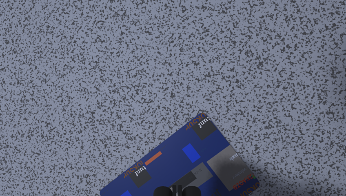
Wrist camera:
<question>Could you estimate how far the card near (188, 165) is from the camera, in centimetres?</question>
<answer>15.1</answer>
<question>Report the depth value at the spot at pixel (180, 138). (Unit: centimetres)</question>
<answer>15.1</answer>
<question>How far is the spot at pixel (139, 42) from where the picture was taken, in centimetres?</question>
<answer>15.4</answer>
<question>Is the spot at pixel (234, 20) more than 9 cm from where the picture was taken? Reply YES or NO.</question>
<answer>YES.</answer>
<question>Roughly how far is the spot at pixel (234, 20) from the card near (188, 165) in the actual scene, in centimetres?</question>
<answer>8.9</answer>
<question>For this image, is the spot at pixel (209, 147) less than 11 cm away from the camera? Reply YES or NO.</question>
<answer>NO.</answer>
